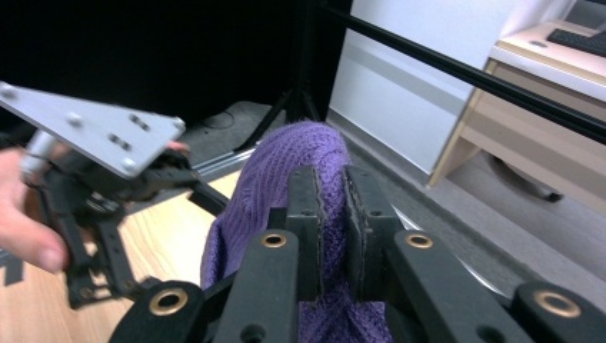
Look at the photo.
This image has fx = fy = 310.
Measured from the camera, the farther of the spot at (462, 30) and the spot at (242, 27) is the spot at (242, 27).
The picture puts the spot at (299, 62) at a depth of 1.4 meters.
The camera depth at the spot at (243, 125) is 1.8 meters.
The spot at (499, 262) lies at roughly 1.3 meters from the camera.
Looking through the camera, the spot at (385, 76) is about 1.5 meters away.
